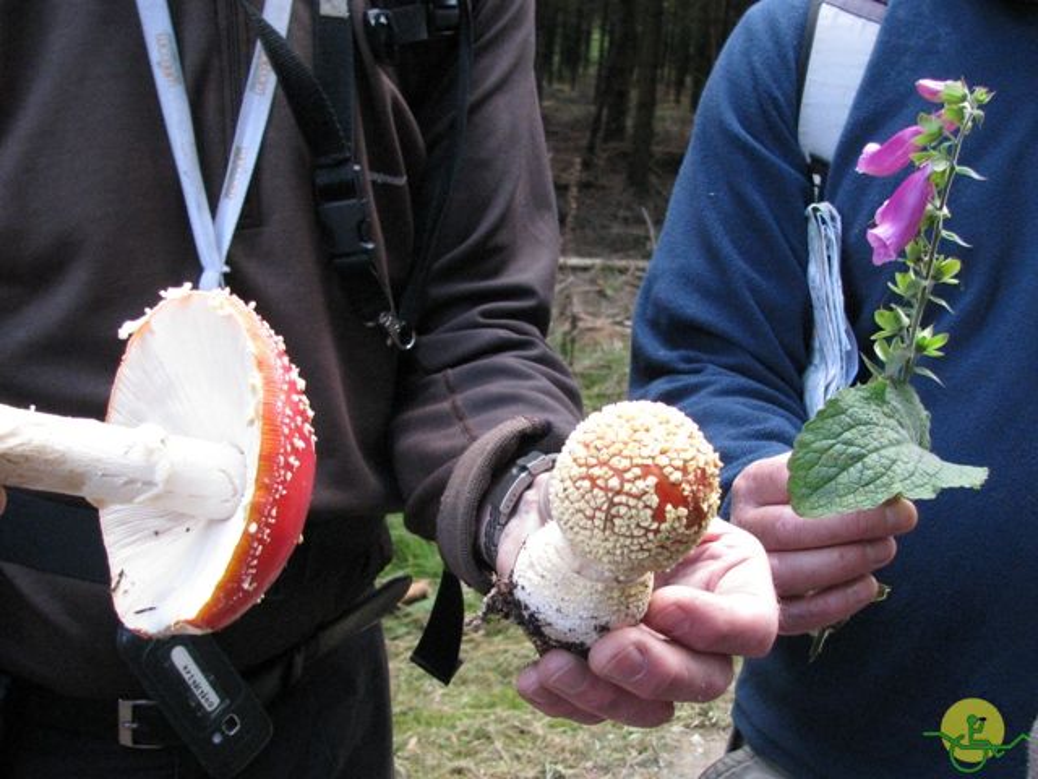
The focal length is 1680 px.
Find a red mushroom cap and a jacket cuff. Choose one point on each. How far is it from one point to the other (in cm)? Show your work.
Red mushroom cap: at (214, 404), depth ≈ 72.5 cm
Jacket cuff: at (477, 489), depth ≈ 82.7 cm
Gap in the image plane ≈ 11.8 cm
Depth gap = 82.7 - 72.5 = 10.2 cm
Total distance = sqrt(gap in the image plane^2 + depth gap^2) = sqrt(11.8^2 + 10.2^2) = 15.6 cm
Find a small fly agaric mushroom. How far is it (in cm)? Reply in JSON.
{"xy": [610, 525], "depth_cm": 73.2}
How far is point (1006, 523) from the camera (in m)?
0.842
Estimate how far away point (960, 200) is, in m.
0.861
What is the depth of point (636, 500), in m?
0.728
